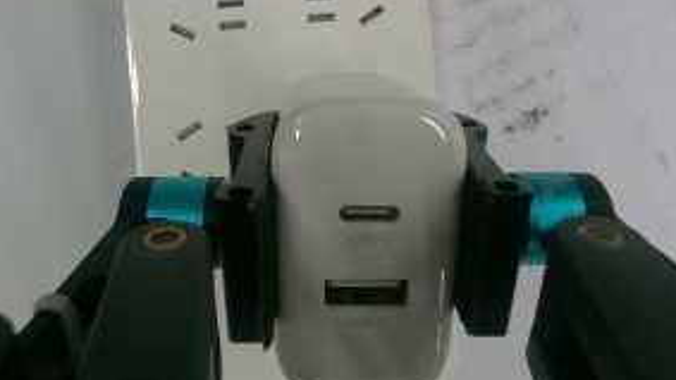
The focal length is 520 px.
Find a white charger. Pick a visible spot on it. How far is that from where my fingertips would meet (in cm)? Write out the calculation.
Where the fingertips would meet: pixel (351, 213), depth: about 11.2 cm
White charger: pixel (369, 146), depth: about 8.6 cm
Forward = object depth - fingertip depth = 8.6 - 11.2 = -2.6 cm
Right of the fingertips: about 0.1 cm
Down from the fingertips: about -1.3 cm
Distance = sqrt(forward^2 + right^2 + down^2) = sqrt((-2.6)^2 + 0.1^2 + (-1.3)^2) = 2.9 cm
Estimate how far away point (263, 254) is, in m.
0.085
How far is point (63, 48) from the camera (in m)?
0.177
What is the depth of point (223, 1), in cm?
14.7
